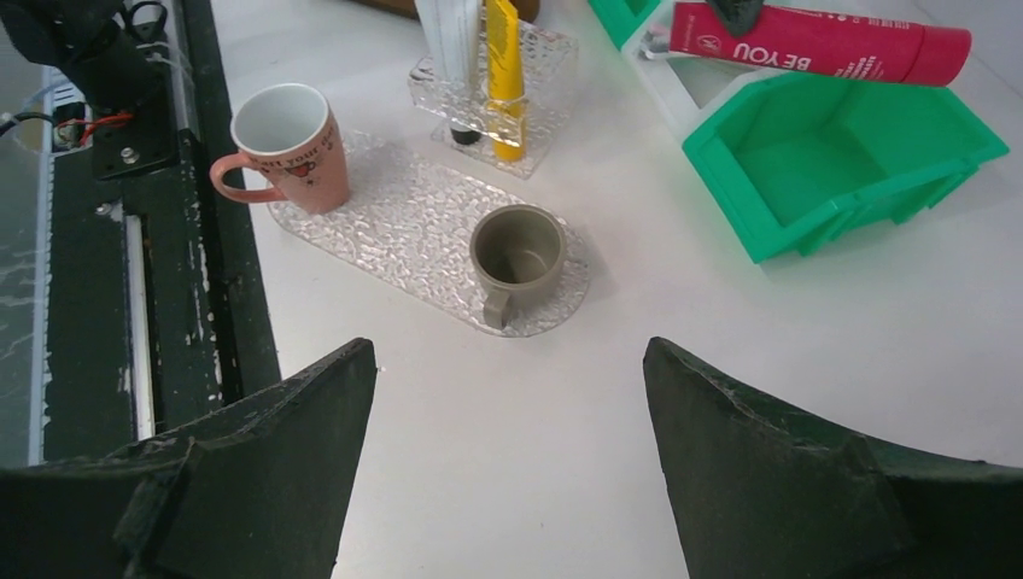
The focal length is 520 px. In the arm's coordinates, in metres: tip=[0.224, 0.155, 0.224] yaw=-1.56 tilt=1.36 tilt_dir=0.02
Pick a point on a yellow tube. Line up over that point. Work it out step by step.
Yellow tube: at (506, 89)
Spot straight below the gripper: (526, 465)
Gap right in the image ≈ -0.010 m
Gap up in the image ≈ 0.252 m
Image right, in the arm's axes = (cos(yaw), sin(yaw)) = (cos(-1.56), sin(-1.56)) = (0.011, -1.000)
Image up, in the arm's axes = (-sin(yaw), cos(yaw)) = (1.000, 0.011)
Move = gap right × image right + gap up × image up = -0.010 × (0.011, -1.000) + 0.252 × (1.000, 0.011) = (0.252, 0.013) m
Target = tip + move = (0.224, 0.155) + (0.252, 0.013) = (0.476, 0.168) m
Length of the move = √(0.252² + 0.013²) = 0.252 m
Lined up before moving (within 0.02 m)? 0.252 ≥ 0.02, so no
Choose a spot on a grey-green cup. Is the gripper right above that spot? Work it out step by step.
Grey-green cup: at (516, 246)
Spot straight below the gripper: (526, 465)
Gap right in the image ≈ -0.004 m
Gap up in the image ≈ 0.156 m
Image right, in the arm's axes = (cos(yaw), sin(yaw)) = (cos(-1.56), sin(-1.56)) = (0.011, -1.000)
Image up, in the arm's axes = (-sin(yaw), cos(yaw)) = (1.000, 0.011)
Move = gap right × image right + gap up × image up = -0.004 × (0.011, -1.000) + 0.156 × (1.000, 0.011) = (0.156, 0.006) m
Target = tip + move = (0.224, 0.155) + (0.156, 0.006) = (0.380, 0.161) m
Length of the move = √(0.156² + 0.006²) = 0.156 m
Lined up (within 0.02 m)? 0.156 ≥ 0.02, so no
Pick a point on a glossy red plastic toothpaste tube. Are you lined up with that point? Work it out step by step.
Glossy red plastic toothpaste tube: at (836, 45)
Spot straight below the gripper: (526, 465)
Gap right in the image ≈ 0.172 m
Gap up in the image ≈ 0.188 m
Image right, in the arm's axes = (cos(yaw), sin(yaw)) = (cos(-1.56), sin(-1.56)) = (0.011, -1.000)
Image up, in the arm's axes = (-sin(yaw), cos(yaw)) = (1.000, 0.011)
Move = gap right × image right + gap up × image up = 0.172 × (0.011, -1.000) + 0.188 × (1.000, 0.011) = (0.190, -0.170) m
Target = tip + move = (0.224, 0.155) + (0.190, -0.170) = (0.414, -0.015) m
Length of the move = √(0.190² + (-0.170)²) = 0.255 m
Lined up (within 0.02 m)? 0.255 ≥ 0.02, so no
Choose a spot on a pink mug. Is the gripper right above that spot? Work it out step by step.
Pink mug: at (286, 133)
Spot straight below the gripper: (526, 465)
Gap right in the image ≈ -0.179 m
Gap up in the image ≈ 0.232 m
Image right, in the arm's axes = (cos(yaw), sin(yaw)) = (cos(-1.56), sin(-1.56)) = (0.011, -1.000)
Image up, in the arm's axes = (-sin(yaw), cos(yaw)) = (1.000, 0.011)
Move = gap right × image right + gap up × image up = -0.179 × (0.011, -1.000) + 0.232 × (1.000, 0.011) = (0.230, 0.182) m
Target = tip + move = (0.224, 0.155) + (0.230, 0.182) = (0.454, 0.337) m
Length of the move = √(0.230² + 0.182²) = 0.293 m
Lined up (within 0.02 m)? 0.293 ≥ 0.02, so no
